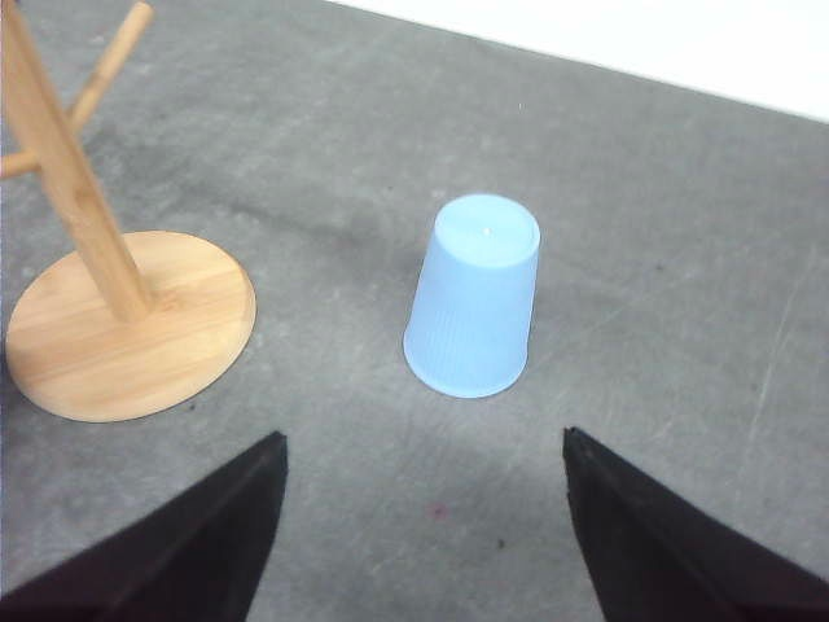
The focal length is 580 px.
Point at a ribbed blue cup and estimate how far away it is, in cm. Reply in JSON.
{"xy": [468, 331], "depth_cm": 33.4}
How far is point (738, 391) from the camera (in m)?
0.389
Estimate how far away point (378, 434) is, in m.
0.353
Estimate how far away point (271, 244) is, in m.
0.448
